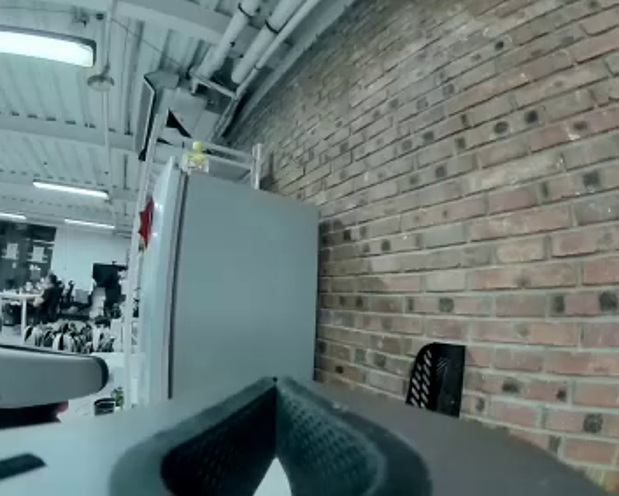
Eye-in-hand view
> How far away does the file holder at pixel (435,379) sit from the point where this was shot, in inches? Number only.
24.0
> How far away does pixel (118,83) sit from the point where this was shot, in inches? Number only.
67.4
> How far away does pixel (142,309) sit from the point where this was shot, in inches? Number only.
26.8
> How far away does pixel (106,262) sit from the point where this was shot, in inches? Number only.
128.0
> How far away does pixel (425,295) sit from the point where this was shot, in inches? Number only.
26.8
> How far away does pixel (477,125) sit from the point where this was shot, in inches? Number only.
23.6
